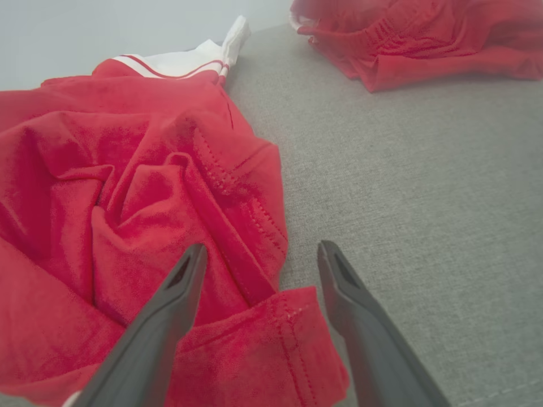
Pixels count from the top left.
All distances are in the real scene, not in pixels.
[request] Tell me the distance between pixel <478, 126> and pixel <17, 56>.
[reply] 30.0 inches
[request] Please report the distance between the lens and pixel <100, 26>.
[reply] 20.7 inches
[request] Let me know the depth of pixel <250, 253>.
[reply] 4.1 inches
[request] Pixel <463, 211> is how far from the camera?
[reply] 5.6 inches
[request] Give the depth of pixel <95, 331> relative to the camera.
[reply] 4.0 inches
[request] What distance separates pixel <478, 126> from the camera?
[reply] 6.9 inches
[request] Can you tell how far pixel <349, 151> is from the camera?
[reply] 6.9 inches
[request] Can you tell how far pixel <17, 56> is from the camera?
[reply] 20.9 inches
